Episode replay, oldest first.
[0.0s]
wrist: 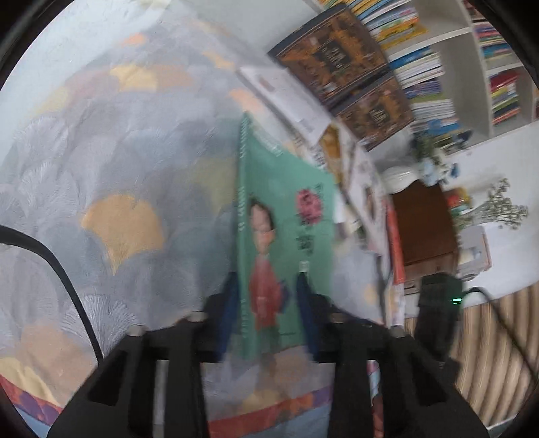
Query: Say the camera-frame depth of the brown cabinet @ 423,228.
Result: Its depth is about 0.603m.
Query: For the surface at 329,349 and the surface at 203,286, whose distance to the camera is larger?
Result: Farther: the surface at 203,286
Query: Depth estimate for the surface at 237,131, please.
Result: Estimated at 0.205m.
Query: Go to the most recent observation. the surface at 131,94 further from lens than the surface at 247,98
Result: no
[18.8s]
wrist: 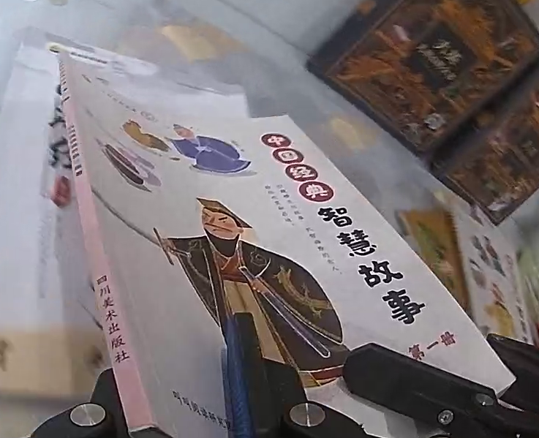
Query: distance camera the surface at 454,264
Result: 0.447m or so.
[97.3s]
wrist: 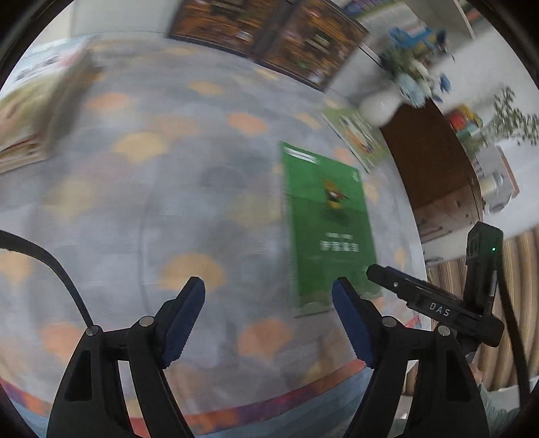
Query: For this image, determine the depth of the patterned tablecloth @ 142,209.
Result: Its depth is about 0.161m.
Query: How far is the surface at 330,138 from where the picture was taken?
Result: 0.352m or so.
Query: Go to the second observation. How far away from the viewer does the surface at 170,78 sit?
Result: Roughly 0.316m from the viewpoint.
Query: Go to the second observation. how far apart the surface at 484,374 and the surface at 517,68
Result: About 0.449m.
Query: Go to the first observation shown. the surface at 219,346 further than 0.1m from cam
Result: no
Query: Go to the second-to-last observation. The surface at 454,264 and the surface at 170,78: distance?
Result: About 0.335m.
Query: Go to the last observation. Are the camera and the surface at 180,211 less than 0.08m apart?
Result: no
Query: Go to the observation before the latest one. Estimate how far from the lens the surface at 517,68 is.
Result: The surface at 517,68 sits about 0.464m away.
